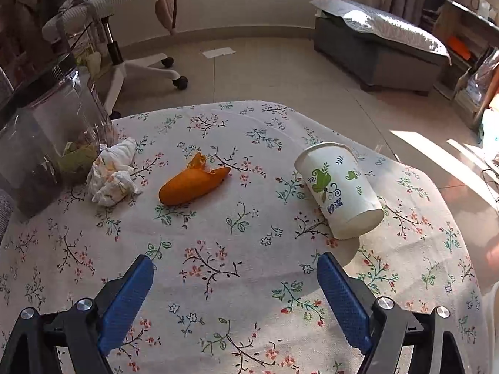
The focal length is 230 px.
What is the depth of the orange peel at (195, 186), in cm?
24.4
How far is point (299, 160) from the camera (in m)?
0.21
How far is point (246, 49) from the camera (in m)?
1.13
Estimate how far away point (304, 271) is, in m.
0.19
